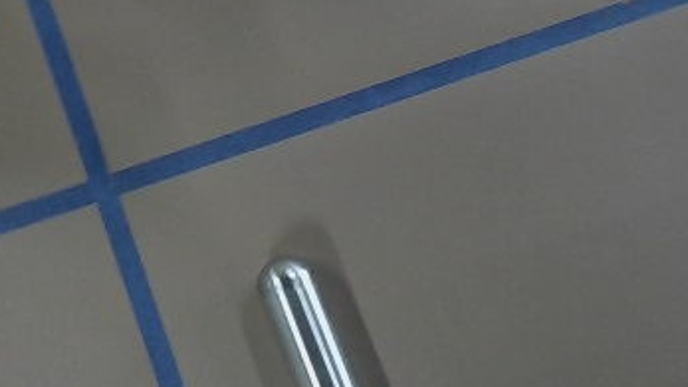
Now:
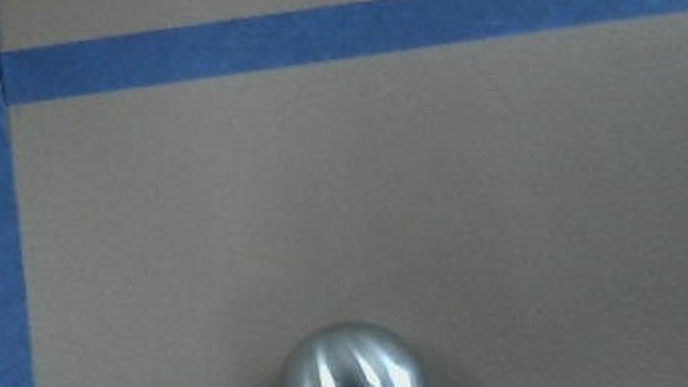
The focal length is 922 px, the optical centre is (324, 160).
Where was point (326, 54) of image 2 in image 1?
[249, 148]
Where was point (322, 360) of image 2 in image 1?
[271, 274]
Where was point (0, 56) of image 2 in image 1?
[110, 175]
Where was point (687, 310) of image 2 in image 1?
[413, 225]
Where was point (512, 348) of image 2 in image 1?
[347, 254]
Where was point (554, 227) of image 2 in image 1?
[355, 202]
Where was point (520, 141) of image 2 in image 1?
[335, 170]
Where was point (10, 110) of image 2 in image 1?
[120, 197]
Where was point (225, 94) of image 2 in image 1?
[209, 173]
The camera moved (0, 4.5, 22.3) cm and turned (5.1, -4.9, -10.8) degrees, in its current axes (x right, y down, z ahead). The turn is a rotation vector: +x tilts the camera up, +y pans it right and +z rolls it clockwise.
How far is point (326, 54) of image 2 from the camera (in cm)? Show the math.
Same point in image 1: (249, 148)
Lens distortion: small
Corrected for the turn = (249, 148) rotated by (-5.1, 4.9, 10.8) degrees = (323, 223)
Shift in y = 223 - 54 = 169 px
Pixels from centre = 223 - 160 = 63 px
Depth = (focal length × move down - pixels from centre × move ahead) / shift = (922 × 4.5 - 63 × 22.3) / 169 = (4149 - 1404.9) / 169 = 2744.1 / 169 = 16.2 cm
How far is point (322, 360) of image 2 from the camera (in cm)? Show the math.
Same point in image 1: (271, 274)
Lens distortion: small
Corrected for the turn = (271, 274) rotated by (-5.1, 4.9, 10.8) degrees = (321, 353)
Shift in y = 353 - 360 = -7 px, too small to triangulate
Depth by eye ≈ 14.7 cm
